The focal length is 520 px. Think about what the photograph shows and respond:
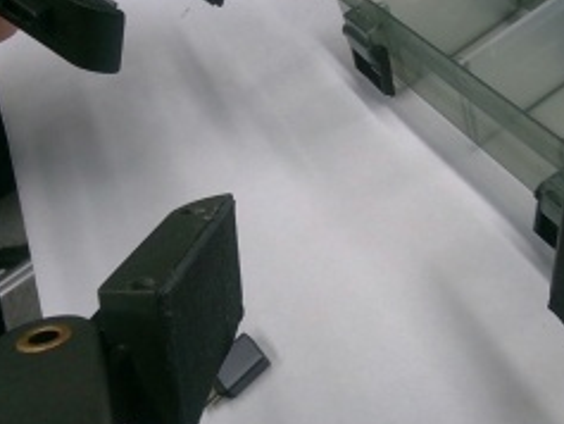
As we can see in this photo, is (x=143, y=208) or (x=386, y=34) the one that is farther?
(x=143, y=208)

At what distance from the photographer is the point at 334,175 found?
0.703 feet

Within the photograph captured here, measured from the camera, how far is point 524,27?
0.529 ft

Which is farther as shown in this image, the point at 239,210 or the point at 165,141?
the point at 165,141

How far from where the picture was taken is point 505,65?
169 millimetres

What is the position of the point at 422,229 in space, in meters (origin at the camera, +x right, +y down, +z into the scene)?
(0.051, 0.006, 0.182)

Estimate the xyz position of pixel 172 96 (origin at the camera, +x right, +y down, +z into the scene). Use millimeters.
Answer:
(-57, -62, 294)

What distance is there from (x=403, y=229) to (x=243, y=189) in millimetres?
78

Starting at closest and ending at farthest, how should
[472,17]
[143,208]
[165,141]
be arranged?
[472,17], [143,208], [165,141]

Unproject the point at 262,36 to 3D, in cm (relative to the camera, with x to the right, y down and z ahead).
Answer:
(-0.9, -9.5, 29.1)

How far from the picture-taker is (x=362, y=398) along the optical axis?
158mm

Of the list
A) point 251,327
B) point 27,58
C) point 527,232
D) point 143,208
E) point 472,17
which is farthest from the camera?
point 27,58

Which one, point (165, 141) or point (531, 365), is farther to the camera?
point (165, 141)

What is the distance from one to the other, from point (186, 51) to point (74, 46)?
0.15m

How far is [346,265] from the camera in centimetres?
18.8

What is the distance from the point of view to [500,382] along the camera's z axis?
5.60 inches

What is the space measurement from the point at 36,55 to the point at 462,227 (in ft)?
1.09

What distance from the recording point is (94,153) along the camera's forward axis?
29.5 centimetres

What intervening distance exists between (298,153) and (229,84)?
7.2 cm

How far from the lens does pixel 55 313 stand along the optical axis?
0.24m

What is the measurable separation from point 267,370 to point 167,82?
0.614 ft

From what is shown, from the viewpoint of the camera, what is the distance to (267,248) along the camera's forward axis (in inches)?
8.20

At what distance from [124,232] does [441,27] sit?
16.6 cm
